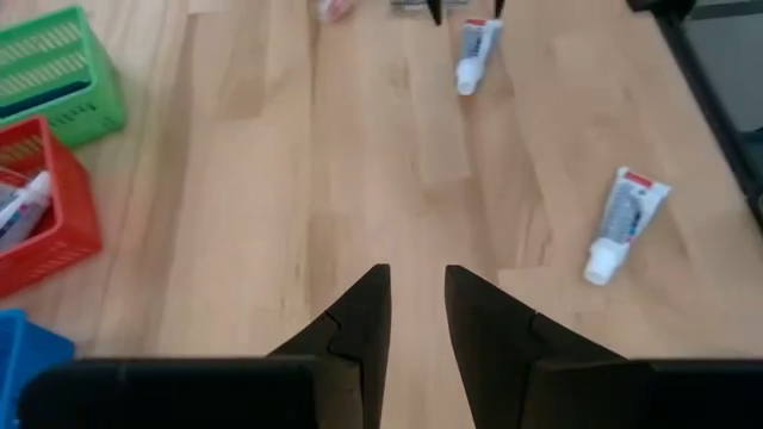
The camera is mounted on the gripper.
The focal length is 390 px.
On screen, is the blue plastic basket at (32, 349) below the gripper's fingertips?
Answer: Yes.
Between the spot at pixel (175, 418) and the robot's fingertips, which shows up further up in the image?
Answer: The robot's fingertips.
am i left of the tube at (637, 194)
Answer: Yes.
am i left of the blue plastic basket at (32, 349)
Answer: No.
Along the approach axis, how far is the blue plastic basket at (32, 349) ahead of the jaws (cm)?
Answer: 10.1 cm.
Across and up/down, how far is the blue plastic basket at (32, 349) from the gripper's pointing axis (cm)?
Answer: Left: 23.2 cm, down: 10.5 cm.
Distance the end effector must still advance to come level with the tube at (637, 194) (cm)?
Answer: 18.2 cm.
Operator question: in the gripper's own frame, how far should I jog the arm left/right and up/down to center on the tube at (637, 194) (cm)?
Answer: Right: 18.0 cm, down: 2.7 cm.
